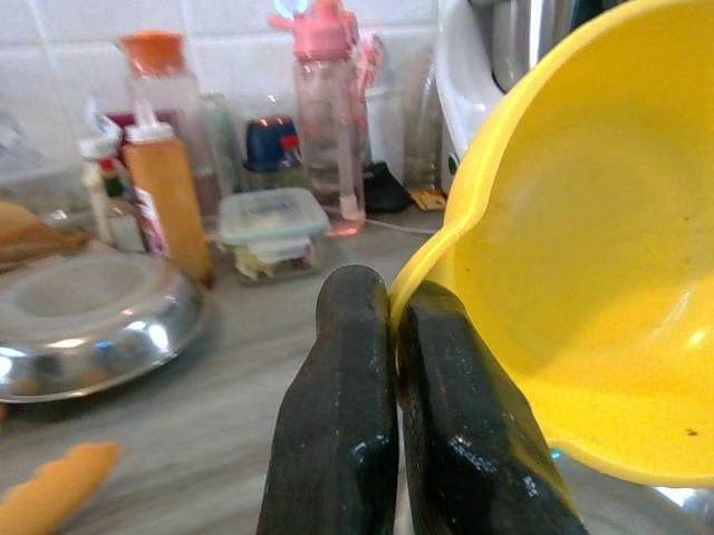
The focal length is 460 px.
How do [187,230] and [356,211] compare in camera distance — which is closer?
[187,230]

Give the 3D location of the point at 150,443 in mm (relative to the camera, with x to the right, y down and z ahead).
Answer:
(-131, 110, 279)

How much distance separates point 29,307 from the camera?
0.331m

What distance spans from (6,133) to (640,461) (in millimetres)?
737

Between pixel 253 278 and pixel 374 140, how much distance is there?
292mm

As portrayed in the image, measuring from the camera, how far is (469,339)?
71 mm

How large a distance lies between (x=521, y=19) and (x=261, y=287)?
0.413 metres

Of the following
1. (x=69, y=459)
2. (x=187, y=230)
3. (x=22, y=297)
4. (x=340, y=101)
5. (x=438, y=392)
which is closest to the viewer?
(x=438, y=392)

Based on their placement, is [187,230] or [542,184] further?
[187,230]

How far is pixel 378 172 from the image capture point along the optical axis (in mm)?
622

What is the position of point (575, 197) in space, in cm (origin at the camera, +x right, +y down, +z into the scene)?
(6.6, -2.1, 14.1)

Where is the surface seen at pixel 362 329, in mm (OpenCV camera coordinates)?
(0, 10, 72)

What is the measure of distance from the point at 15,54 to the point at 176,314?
483 mm

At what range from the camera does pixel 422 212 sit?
0.632m

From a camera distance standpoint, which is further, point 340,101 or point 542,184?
point 340,101

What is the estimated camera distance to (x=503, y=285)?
0.464 ft

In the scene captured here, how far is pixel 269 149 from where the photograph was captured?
620 mm

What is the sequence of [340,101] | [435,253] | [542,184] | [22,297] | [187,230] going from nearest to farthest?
[435,253] → [542,184] → [22,297] → [187,230] → [340,101]

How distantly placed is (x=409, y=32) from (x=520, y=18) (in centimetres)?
19.9

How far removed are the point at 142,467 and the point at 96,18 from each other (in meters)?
0.580

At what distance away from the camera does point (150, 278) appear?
36.9 centimetres

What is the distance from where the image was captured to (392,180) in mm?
639

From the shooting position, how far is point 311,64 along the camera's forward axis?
1.637 feet
